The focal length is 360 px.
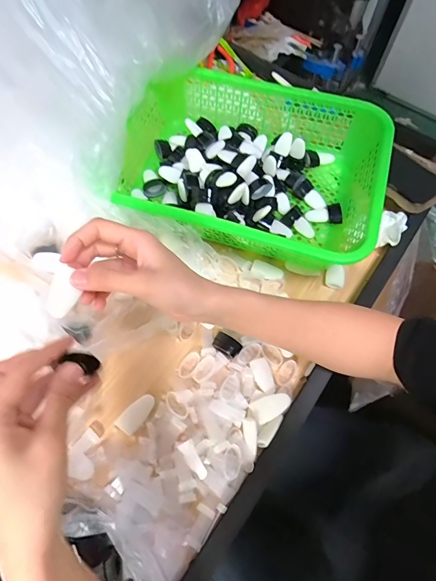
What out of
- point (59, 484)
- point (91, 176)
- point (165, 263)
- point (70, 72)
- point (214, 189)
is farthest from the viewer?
point (214, 189)

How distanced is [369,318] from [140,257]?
0.24 metres

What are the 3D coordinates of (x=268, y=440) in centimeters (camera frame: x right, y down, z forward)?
(5.2, 15.4, 37.0)

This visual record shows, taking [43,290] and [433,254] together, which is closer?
[43,290]

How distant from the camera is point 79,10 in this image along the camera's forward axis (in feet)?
1.21

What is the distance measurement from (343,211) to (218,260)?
0.19m

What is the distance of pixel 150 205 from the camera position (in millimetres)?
435

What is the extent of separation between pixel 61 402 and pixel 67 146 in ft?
0.92

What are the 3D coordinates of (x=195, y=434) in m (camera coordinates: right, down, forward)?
(-0.024, 0.153, 0.384)

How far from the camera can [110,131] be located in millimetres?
379

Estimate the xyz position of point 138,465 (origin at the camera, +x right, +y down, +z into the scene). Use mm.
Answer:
(-80, 178, 368)

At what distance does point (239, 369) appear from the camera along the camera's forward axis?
419 millimetres

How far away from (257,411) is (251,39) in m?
1.28

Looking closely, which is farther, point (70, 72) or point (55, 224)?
point (55, 224)

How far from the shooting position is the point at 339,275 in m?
0.48

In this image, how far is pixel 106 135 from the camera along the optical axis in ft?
1.25

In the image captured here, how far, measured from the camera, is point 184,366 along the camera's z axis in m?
0.42

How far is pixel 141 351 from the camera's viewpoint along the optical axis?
1.409 ft

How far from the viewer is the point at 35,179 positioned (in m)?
0.42

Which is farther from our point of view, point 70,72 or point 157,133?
point 157,133

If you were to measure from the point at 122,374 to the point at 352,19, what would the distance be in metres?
1.73

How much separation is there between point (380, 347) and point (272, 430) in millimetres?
141

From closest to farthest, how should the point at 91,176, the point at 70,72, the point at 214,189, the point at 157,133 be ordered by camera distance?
the point at 70,72, the point at 91,176, the point at 214,189, the point at 157,133
